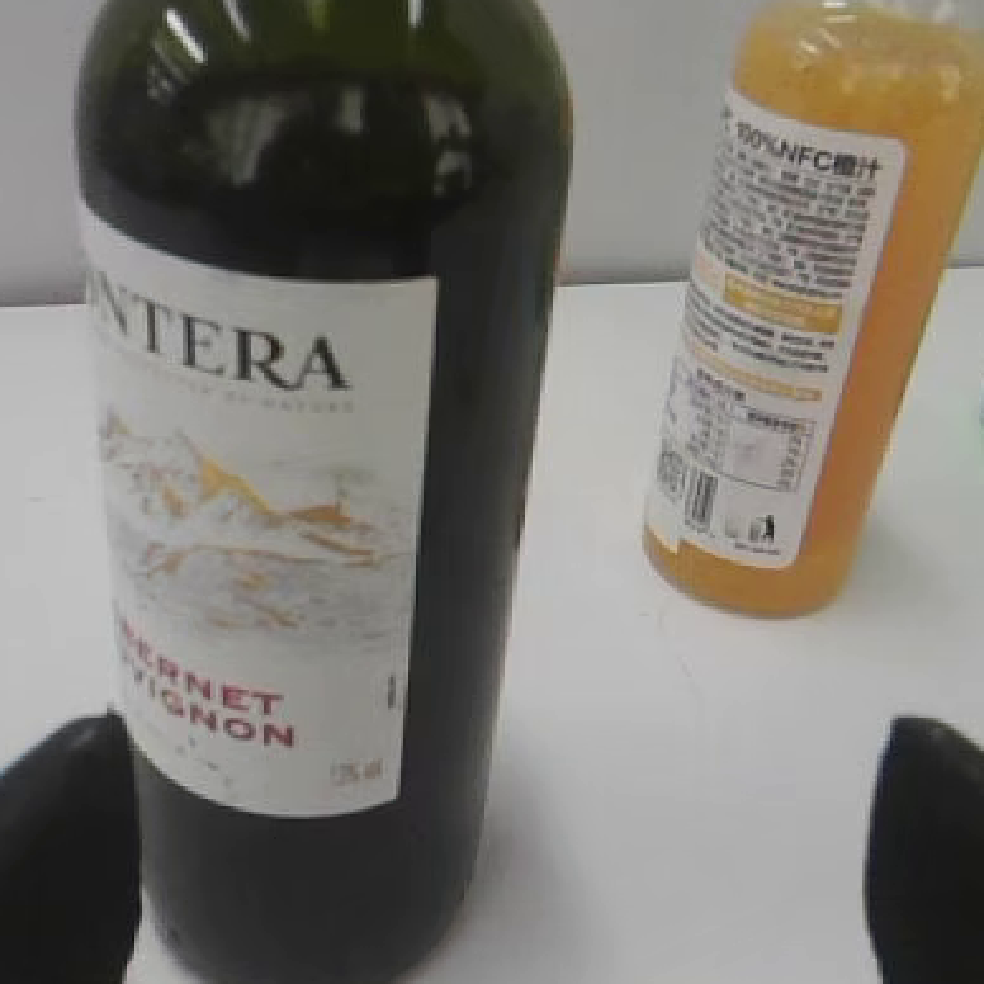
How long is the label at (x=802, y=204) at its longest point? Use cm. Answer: Measured end to end, the label at (x=802, y=204) is approximately 10.7 centimeters.
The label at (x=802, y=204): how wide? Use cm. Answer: The estimated width of the label at (x=802, y=204) is 4.2 centimeters.
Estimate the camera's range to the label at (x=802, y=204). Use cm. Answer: From the lens, the label at (x=802, y=204) is about 26.8 centimeters away.
